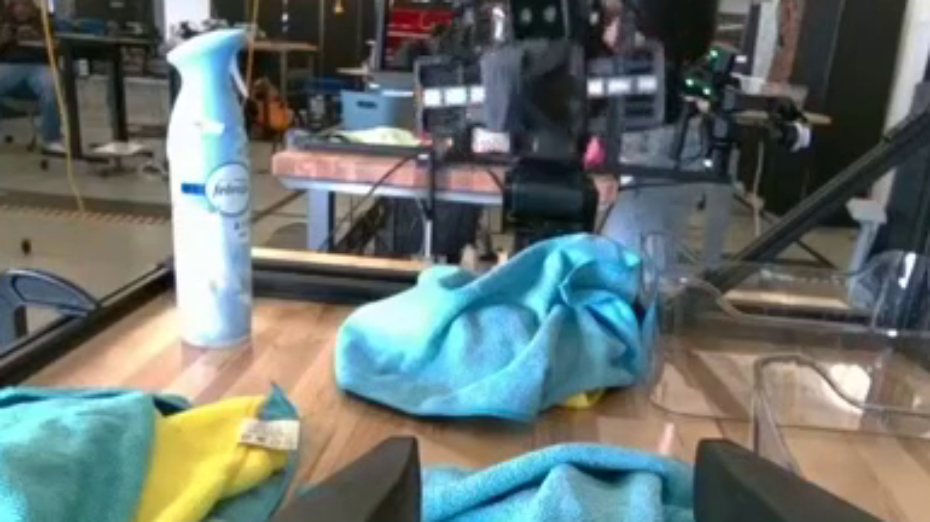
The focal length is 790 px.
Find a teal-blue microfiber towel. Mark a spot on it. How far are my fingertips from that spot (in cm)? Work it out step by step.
Where the fingertips would meet: at (569, 479), depth ≈ 11.0 cm
Teal-blue microfiber towel: at (486, 346), depth ≈ 59.2 cm
Ahead = object depth - fingertip depth = 59.2 - 11.0 = 48.2 cm
Right of the fingertips ≈ -1.7 cm
Down from the fingertips ≈ -1.6 cm
Total distance = √(ahead² + right² + down²) = √(48.2² + (-1.7)² + (-1.6)²) = 48.3 cm
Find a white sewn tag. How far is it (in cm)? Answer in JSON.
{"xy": [266, 433], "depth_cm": 43.2}
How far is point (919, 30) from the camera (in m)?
4.04
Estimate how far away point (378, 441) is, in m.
0.51
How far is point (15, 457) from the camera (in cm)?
30.9
